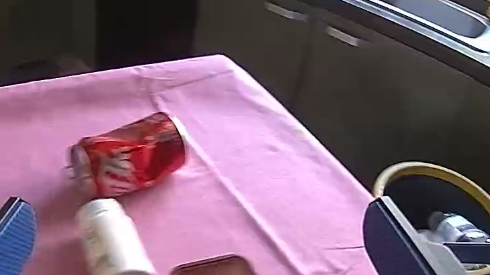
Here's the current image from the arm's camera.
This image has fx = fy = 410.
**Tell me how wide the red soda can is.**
I'd put it at 0.063 m.

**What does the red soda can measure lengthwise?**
I'd put the red soda can at 0.111 m.

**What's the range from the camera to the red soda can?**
It's about 0.365 m away.

